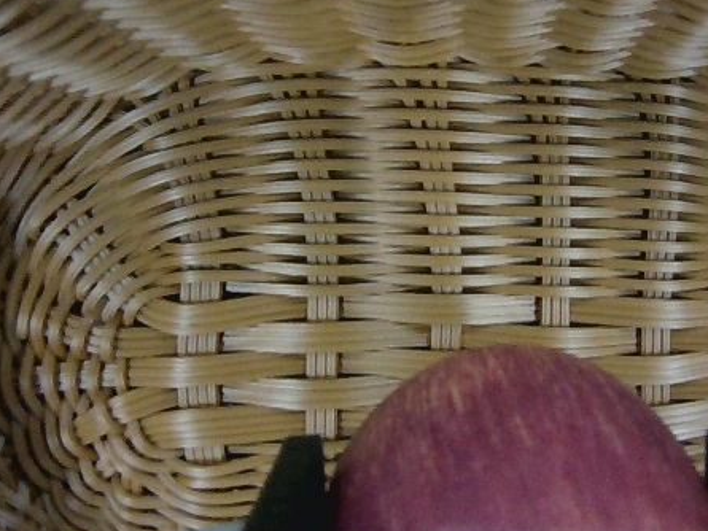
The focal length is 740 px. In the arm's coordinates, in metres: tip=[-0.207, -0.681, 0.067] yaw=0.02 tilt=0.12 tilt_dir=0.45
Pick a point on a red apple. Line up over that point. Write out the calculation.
Red apple: at (511, 461)
Where the gripper would land: (511, 458)
Error right in the image ~ -0.004 m
Error up in the image ~ 0.009 m
Image right, in the arm's axes = (cos(yaw), sin(yaw)) = (cos(0.02), sin(0.02)) = (1.000, 0.020)
Image up, in the arm's axes = (-sin(yaw), cos(yaw)) = (-0.020, 1.000)
Move = error right * image right + error up * image up = -0.004 * (1.000, 0.020) + 0.009 * (-0.020, 1.000) = (-0.004, 0.009) m
Target = tip + move = (-0.207, -0.681) + (-0.004, 0.009) = (-0.211, -0.672) m
Length of the move = sqrt((-0.004)**2 + 0.009**2) = 0.010 m
Lined up to begin with (within 0.02 m)? 0.010 < 0.02, so yes
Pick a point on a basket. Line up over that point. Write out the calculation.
Basket: at (317, 116)
Where the gripper would land: (511, 458)
Error right in the image ~ -0.042 m
Error up in the image ~ 0.076 m
Image right, in the arm's axes = (cos(yaw), sin(yaw)) = (cos(0.02), sin(0.02)) = (1.000, 0.020)
Image up, in the arm's axes = (-sin(yaw), cos(yaw)) = (-0.020, 1.000)
Move = error right * image right + error up * image up = -0.042 * (1.000, 0.020) + 0.076 * (-0.020, 1.000) = (-0.044, 0.075) m
Target = tip + move = (-0.207, -0.681) + (-0.044, 0.075) = (-0.251, -0.606) m
Length of the move = sqrt((-0.044)**2 + 0.075**2) = 0.087 m
Lined up to begin with (within 0.02 m)? 0.087 >= 0.02, so no
